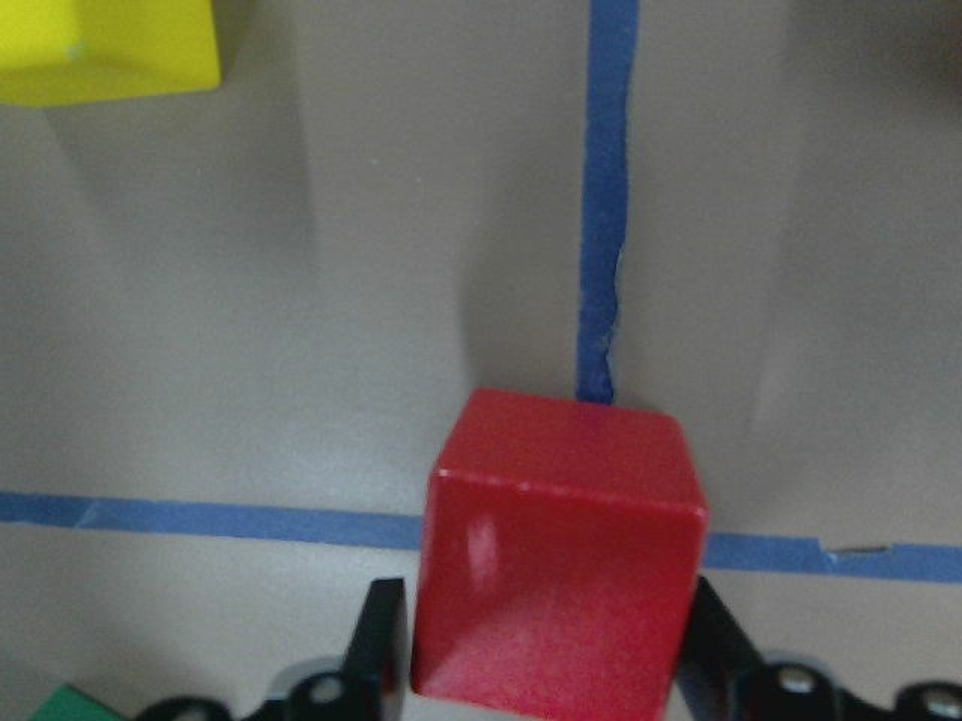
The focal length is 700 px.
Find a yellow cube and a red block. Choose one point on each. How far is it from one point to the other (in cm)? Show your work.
Yellow cube: pixel (68, 51), depth ~ 11.5 cm
Red block: pixel (565, 524), depth ~ 12.0 cm
Difference in the image plane ~ 11.5 cm
Depth difference = 12.0 - 11.5 = 0.5 cm
Distance = sqrt(difference in the image plane**2 + depth difference**2) = sqrt(11.5**2 + 0.5**2) = 11.5 cm
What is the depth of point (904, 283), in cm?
15.1
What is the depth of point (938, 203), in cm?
14.6
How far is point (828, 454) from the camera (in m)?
0.163
